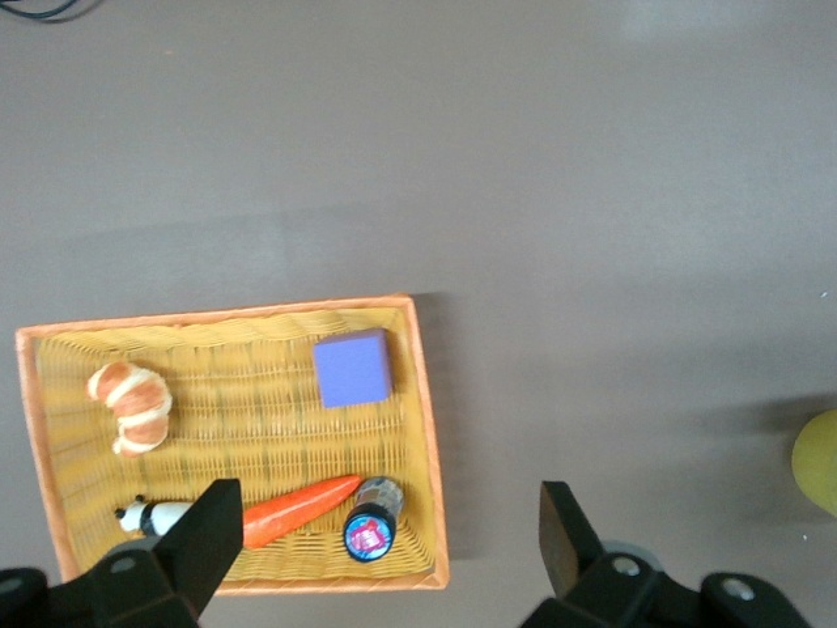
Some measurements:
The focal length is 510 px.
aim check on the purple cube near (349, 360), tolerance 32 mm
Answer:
No.
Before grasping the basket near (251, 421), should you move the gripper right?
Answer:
No.
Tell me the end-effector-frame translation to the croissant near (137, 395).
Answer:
The fingertips will meet the croissant near (137, 395) after a gripper-frame move of 272 mm left, 42 mm down and 332 mm forward.
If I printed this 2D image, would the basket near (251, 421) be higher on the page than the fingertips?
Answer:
Yes.
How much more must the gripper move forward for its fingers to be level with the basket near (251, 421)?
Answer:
Looking down the gripper's axis, the fingertips are behind the basket near (251, 421) by 371 mm.
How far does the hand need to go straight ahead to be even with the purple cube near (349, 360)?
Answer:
Measured along the approach axis, the fingertips are short of the purple cube near (349, 360) by 299 mm.
